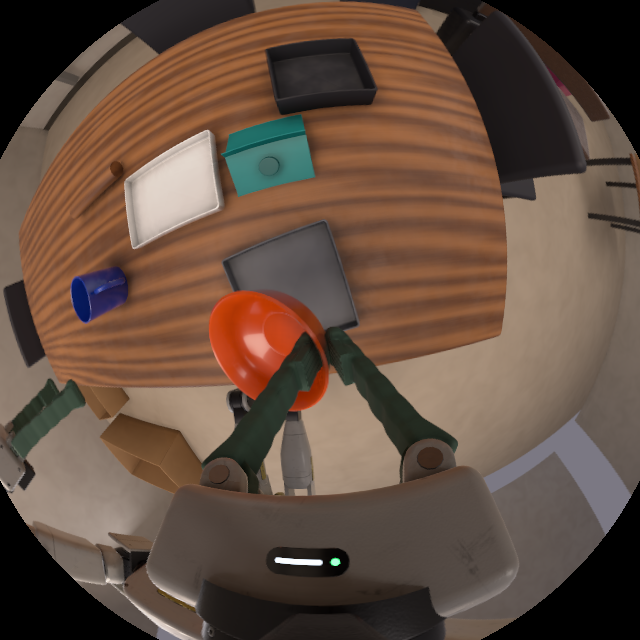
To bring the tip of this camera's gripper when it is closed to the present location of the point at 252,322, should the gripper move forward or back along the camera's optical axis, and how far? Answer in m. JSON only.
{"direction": "forward", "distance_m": 0.034}

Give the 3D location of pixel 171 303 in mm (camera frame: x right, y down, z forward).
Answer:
(-302, -34, 366)

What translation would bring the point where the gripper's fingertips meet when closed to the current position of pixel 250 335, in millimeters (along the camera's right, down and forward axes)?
(-76, -5, 41)

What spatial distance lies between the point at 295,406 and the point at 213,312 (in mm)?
111

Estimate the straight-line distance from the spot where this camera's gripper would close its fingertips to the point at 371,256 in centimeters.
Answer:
21.8

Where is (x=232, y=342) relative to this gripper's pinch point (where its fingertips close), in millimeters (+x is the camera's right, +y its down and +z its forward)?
(-93, 2, 33)

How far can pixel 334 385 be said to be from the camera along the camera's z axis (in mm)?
1327

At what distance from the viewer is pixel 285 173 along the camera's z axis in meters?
0.28

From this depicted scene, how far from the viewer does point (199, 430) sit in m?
1.56

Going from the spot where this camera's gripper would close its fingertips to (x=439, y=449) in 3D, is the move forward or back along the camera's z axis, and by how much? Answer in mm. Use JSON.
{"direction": "back", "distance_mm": 119}

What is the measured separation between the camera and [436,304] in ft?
1.19

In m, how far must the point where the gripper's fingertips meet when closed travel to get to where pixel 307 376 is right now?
0.04

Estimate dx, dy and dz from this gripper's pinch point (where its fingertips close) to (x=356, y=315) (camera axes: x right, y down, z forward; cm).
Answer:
(5.6, -2.8, 17.0)

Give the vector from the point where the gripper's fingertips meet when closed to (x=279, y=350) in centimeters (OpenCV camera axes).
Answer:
(-4.5, 1.1, 4.5)

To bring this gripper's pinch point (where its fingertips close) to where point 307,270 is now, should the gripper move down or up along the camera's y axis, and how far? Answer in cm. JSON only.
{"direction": "up", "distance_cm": 10.1}

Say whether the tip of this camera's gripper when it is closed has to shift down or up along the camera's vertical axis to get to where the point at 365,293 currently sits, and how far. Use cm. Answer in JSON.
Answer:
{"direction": "up", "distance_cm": 6.6}

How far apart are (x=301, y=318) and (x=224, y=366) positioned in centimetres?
11.3

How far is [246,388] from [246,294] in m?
0.11

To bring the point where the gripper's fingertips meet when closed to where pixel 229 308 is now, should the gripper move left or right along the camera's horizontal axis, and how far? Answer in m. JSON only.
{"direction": "left", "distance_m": 0.084}

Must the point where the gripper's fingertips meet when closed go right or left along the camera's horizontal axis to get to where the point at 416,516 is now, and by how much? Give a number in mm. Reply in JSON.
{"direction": "right", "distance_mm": 20}
